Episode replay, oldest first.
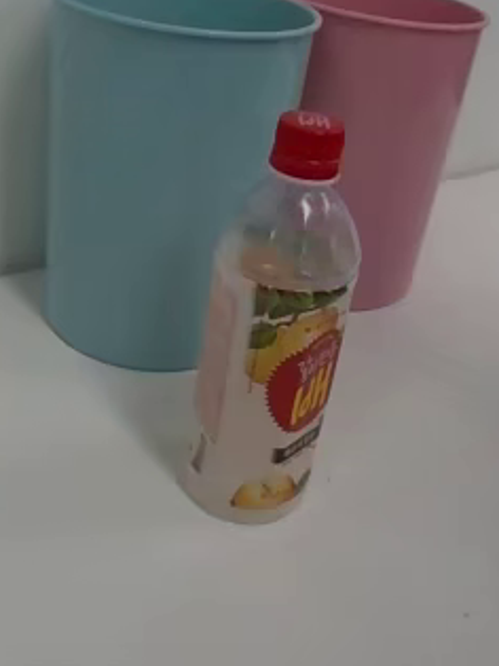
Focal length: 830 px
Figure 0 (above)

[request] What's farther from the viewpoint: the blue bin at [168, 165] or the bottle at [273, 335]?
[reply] the blue bin
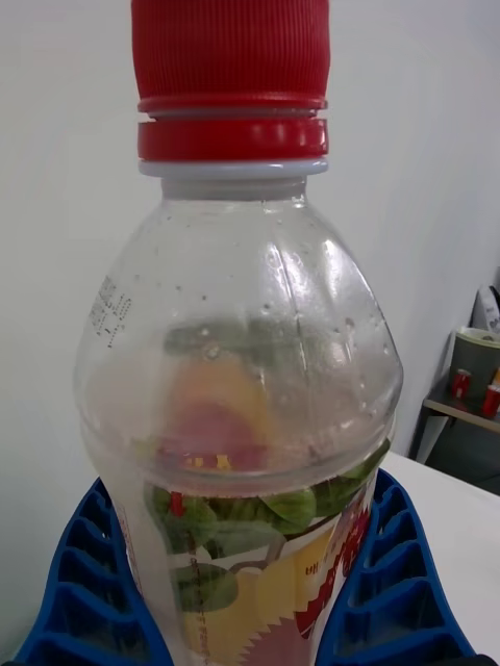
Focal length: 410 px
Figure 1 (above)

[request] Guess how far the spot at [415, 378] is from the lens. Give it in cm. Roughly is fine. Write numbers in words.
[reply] one hundred nineteen centimetres
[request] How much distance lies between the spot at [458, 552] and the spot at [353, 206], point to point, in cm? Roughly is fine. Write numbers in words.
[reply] fifty-seven centimetres
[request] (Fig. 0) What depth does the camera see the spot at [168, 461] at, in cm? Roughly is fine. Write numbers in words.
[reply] forty-seven centimetres
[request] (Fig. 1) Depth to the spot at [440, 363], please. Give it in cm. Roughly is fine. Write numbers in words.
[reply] one hundred fifty-six centimetres
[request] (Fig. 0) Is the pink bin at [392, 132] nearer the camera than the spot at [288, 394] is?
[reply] nope
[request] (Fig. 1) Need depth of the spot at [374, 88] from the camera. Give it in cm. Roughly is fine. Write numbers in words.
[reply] forty-six centimetres
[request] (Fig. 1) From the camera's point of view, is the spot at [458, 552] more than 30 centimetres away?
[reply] yep
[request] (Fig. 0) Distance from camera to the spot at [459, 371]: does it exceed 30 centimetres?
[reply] yep
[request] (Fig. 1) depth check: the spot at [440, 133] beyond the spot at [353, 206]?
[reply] yep
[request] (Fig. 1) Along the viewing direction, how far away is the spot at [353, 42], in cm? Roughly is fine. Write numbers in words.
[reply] forty centimetres
